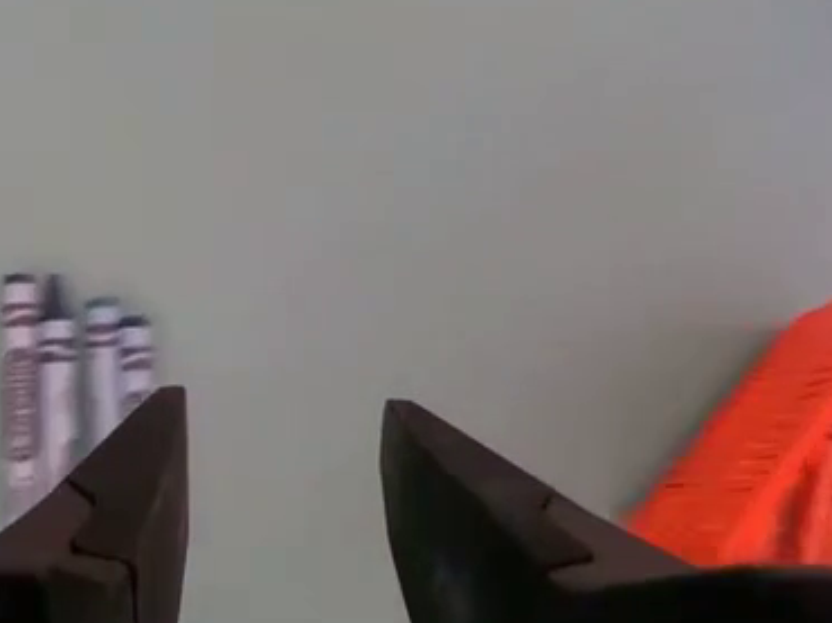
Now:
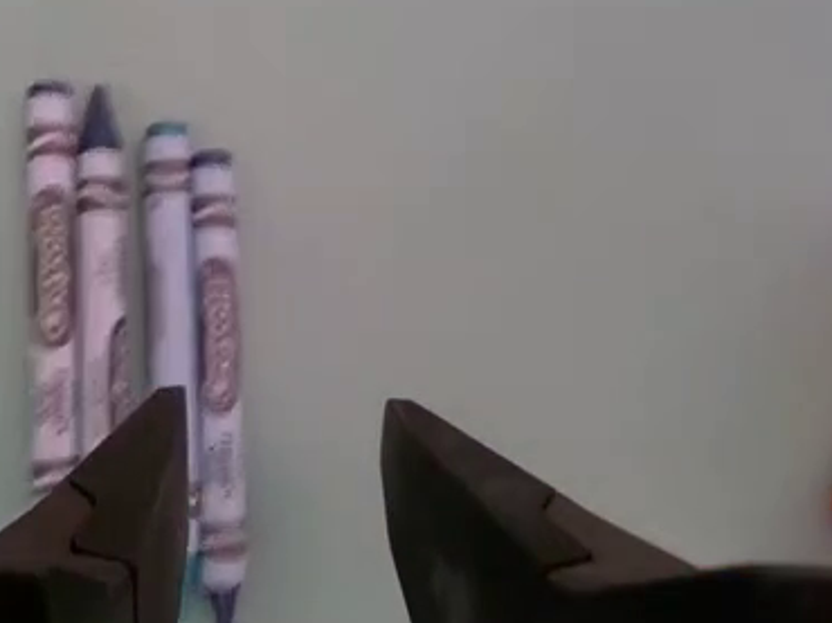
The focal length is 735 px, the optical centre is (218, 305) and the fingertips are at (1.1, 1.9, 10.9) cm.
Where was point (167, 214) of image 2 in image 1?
[101, 362]
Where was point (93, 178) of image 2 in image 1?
[51, 340]
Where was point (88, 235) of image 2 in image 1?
[47, 379]
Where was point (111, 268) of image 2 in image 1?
[64, 402]
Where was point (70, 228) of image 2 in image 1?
[34, 375]
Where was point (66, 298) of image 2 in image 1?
[31, 425]
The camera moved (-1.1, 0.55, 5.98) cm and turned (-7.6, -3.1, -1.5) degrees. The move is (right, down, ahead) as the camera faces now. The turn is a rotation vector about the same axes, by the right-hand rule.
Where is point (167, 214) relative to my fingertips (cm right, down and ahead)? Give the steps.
Same point in image 1: (101, 362)
Lens distortion: small
Corrected for the turn = (101, 362) rotated by (7.6, 3.1, 1.5) degrees = (141, 262)
Disparity in y = 262 - 214 = 48 px
Pixels from centre = 262 - 305 = -43 px
Depth = (focal length * move down - pixels from centre * move ahead) / disparity = (735 * 0.55 - (-43) * 5.98) / 48 = (404.25 - (-257.14)) / 48 = 661.39 / 48 = 13.8 cm
Right of the camera = (x - centre x) * depth / focal length = (167 - 218) * 13.8 / 735 = -1.0 cm
Down from the camera = (y - centre y) * depth / focal length = (214 - 305) * 13.8 / 735 = -1.7 cm
Offset = (right, down, depth) - fingertips = (-1.0, -1.7, 13.8) - (1.1, 1.9, 10.9) = (-2.1, -3.6, 2.9) cm
Is that point where the fingertips would close? no
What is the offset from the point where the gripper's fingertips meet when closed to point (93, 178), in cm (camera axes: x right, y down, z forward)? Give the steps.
Same point in image 1: (51, 340)
Lens distortion: small
Corrected for the turn = (51, 340) rotated by (7.6, 3.1, 1.5) degrees = (92, 239)
Disparity in y = 239 - 178 = 61 px
Pixels from centre = 239 - 305 = -66 px
Depth = (focal length * move down - pixels from centre * move ahead) / disparity = (735 * 0.55 - (-66) * 5.98) / 61 = (404.25 - (-394.68)) / 61 = 798.93 / 61 = 13.1 cm
Right of the camera = (x - centre x) * depth / focal length = (93 - 218) * 13.1 / 735 = -2.2 cm
Down from the camera = (y - centre y) * depth / focal length = (178 - 305) * 13.1 / 735 = -2.3 cm
Offset = (right, down, depth) - fingertips = (-2.2, -2.3, 13.1) - (1.1, 1.9, 10.9) = (-3.3, -4.2, 2.2) cm
Is that point where the fingertips would close? no
